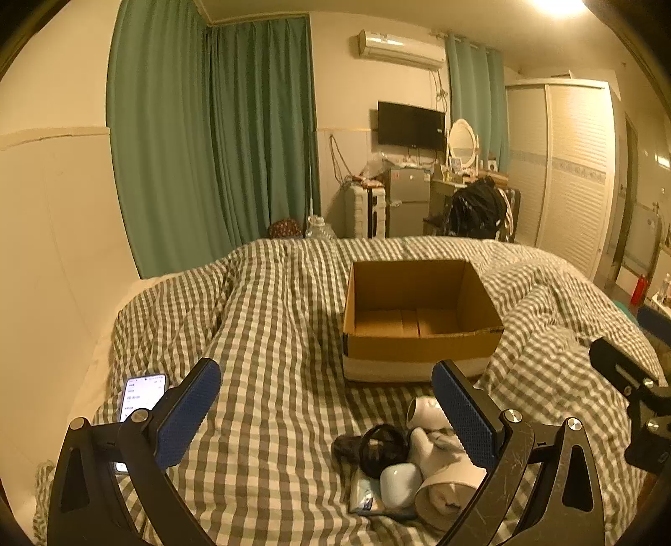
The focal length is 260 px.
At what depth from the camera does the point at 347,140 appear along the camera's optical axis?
2.105m

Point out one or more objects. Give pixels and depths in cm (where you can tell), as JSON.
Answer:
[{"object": "wall television", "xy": [411, 124], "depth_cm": 202.6}, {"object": "slatted wardrobe", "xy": [575, 167]}, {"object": "small fridge", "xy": [407, 201], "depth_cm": 205.8}, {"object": "checked blanket", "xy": [273, 378], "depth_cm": 29.1}, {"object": "flat packet", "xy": [365, 498], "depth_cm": 18.7}]

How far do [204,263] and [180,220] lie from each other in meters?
0.399

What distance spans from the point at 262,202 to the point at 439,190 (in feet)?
5.571

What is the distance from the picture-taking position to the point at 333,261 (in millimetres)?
621

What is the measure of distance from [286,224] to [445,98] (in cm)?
218.8

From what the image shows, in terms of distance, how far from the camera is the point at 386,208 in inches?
82.33

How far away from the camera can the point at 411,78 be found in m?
1.836

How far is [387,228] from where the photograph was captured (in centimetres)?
217.2

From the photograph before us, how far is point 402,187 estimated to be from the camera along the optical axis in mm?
2000

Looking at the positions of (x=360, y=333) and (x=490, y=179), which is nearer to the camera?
(x=360, y=333)

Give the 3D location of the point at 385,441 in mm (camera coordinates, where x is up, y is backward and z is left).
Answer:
(-176, -253, -69)

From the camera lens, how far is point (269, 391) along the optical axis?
0.887ft

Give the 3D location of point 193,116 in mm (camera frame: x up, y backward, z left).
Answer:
(1206, -1350, 929)

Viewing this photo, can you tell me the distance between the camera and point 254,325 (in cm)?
35.0

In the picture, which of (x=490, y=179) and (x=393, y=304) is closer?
(x=393, y=304)

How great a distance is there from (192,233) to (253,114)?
4.468 feet

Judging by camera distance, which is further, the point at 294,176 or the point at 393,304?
the point at 294,176
